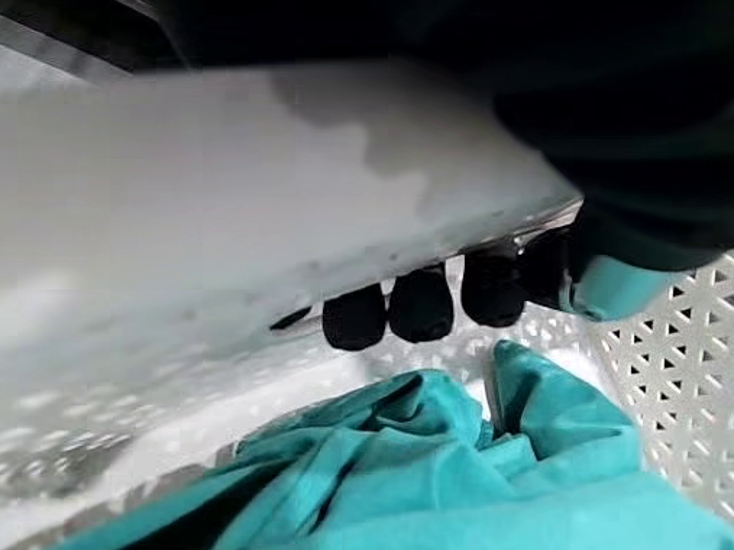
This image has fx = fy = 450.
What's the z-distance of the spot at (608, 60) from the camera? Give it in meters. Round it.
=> It's about 0.05 meters away.
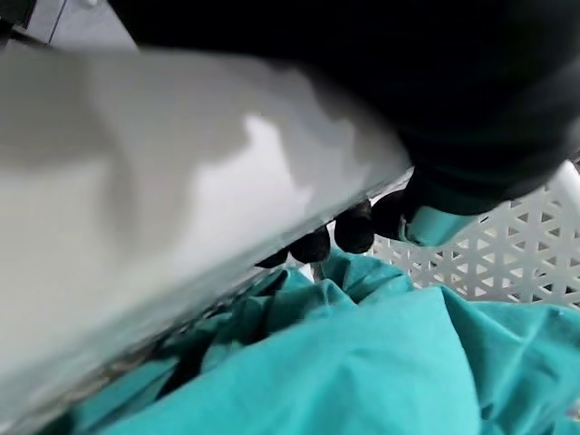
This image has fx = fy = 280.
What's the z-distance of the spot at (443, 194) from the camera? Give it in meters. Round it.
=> It's about 0.08 meters away.
